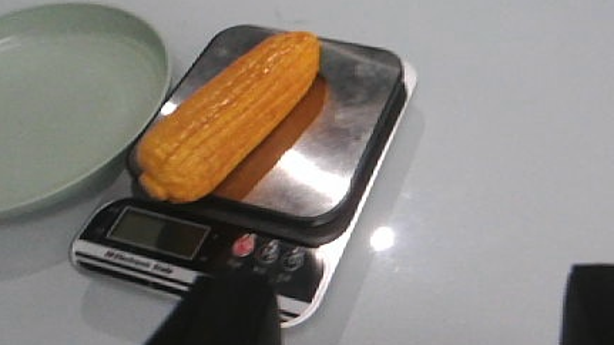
Query: Relative to the corn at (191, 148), is the camera's pointing error a leftward one?
Result: no
Query: Should someone behind the camera, looking the same way, grab the corn with their left or right hand if they want to reach across their body?
Result: right
